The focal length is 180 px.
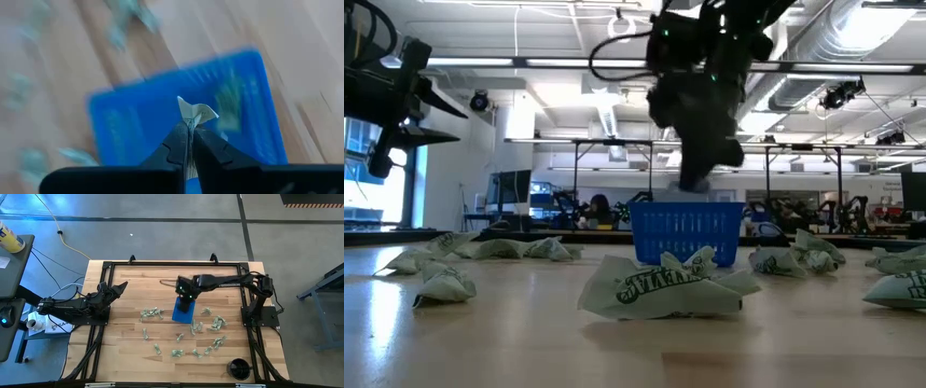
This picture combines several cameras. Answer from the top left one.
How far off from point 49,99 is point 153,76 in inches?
6.30

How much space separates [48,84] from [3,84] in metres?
0.086

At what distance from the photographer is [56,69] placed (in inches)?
9.40

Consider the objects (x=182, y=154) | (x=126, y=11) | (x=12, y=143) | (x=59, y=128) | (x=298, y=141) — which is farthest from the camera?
(x=12, y=143)

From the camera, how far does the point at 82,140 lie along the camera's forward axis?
0.234 m

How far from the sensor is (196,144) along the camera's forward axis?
0.088 m

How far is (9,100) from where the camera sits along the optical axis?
0.266 metres

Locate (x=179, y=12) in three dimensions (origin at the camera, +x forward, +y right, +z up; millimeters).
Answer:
(190, 8, 91)

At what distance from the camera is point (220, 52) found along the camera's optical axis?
181mm

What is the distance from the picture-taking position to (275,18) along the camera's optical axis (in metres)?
0.166

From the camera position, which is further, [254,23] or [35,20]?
[35,20]

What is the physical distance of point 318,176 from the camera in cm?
3.5

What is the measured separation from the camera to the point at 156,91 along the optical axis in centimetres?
18.9

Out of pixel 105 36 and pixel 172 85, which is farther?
pixel 105 36

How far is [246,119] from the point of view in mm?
170

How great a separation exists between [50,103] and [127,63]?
131 millimetres

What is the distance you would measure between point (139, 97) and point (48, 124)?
15.5 cm

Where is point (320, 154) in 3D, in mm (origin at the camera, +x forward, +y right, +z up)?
(162, 140, -54)

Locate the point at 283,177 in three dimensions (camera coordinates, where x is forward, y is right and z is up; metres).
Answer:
(0.035, 0.023, -0.016)

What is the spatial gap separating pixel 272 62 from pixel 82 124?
0.236 metres

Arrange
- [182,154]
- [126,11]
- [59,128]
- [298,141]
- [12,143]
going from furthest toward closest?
1. [12,143]
2. [59,128]
3. [126,11]
4. [298,141]
5. [182,154]

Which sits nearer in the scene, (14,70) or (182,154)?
(182,154)

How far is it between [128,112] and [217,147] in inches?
5.64
